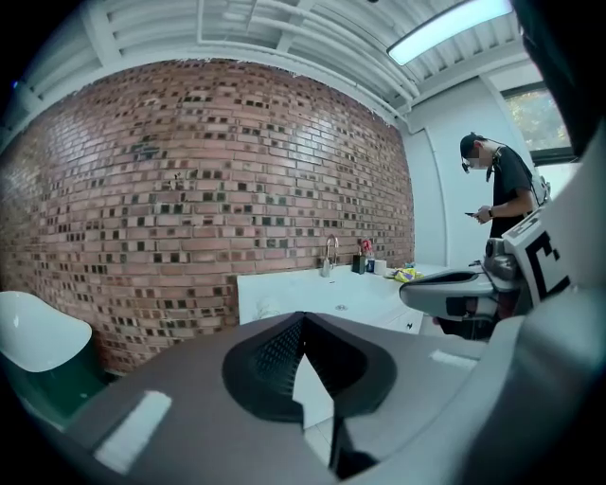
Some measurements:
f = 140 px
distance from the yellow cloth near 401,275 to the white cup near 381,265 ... 20 cm
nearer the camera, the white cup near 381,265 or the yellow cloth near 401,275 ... the yellow cloth
